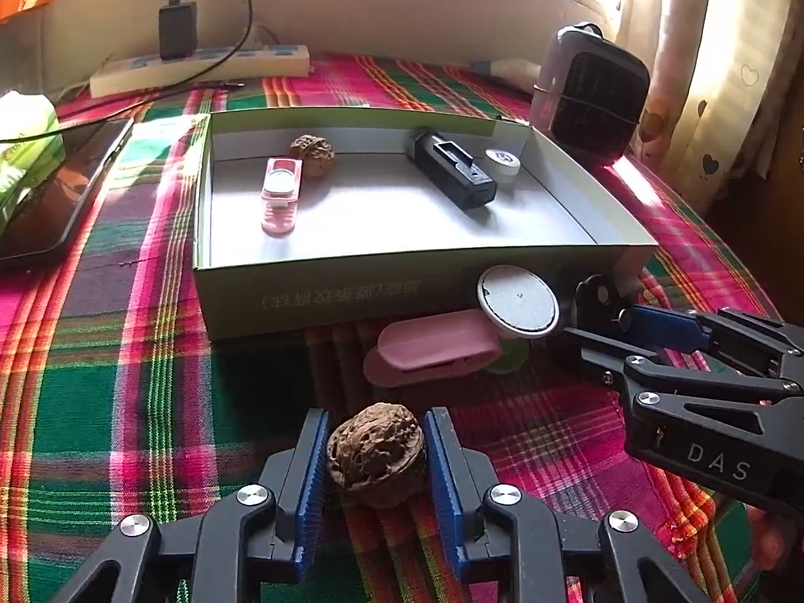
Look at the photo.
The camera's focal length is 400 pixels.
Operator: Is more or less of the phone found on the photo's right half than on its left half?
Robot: less
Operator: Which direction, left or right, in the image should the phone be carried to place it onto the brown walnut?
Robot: right
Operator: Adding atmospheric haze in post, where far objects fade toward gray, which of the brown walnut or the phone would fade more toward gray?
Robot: the phone
